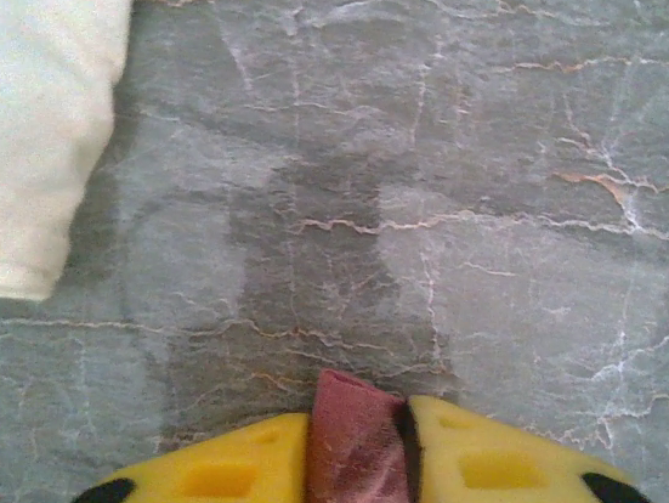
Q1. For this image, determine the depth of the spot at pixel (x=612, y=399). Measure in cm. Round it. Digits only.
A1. 10

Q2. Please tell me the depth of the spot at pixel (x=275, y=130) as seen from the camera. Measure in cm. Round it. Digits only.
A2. 9

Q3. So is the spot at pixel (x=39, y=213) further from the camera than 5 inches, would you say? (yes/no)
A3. no

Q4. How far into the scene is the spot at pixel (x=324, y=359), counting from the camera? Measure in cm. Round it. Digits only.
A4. 10

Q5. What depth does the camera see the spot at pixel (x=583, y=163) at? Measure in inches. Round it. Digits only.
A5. 4

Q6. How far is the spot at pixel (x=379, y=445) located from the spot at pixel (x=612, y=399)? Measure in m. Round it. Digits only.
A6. 0.05

